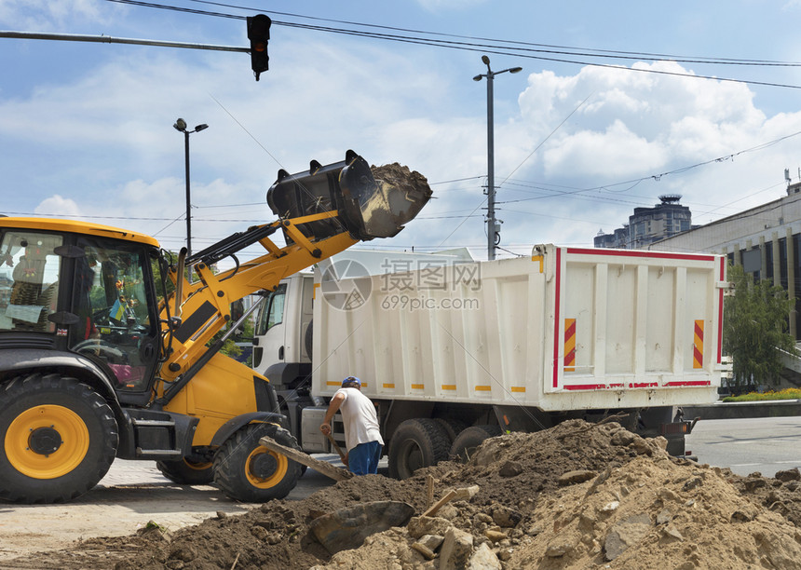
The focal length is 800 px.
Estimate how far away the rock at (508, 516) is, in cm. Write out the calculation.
Endpoints: (491, 516), (522, 516)
Actual span ≈ 19.6 cm
Span in pixels = 522 - 491 = 31 px
Distance = focal length · actual span / span in pixels = 800 · 19.6 / 31 = 505.8 cm
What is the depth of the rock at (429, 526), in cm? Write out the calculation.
Endpoints: (406, 526), (452, 524)
Actual span ≈ 28.4 cm
Span in pixels = √((452 - 406)² + (526 - 524)²) = 46 px
Distance = focal length · actual span / span in pixels = 800 · 28.4 / 46 = 493.9 cm
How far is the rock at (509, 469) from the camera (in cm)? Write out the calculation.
Endpoints: (498, 471), (523, 469)
Actual span ≈ 18.4 cm
Span in pixels = √((523 - 498)² + (471 - 469)²) = 25 px
Distance = focal length · actual span / span in pixels = 800 · 18.4 / 25 = 588.8 cm
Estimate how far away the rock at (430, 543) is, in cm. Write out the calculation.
Endpoints: (417, 542), (443, 542)
Actual span ≈ 15.6 cm
Span in pixels = 443 - 417 = 26 px
Distance = focal length · actual span / span in pixels = 800 · 15.6 / 26 = 480.0 cm
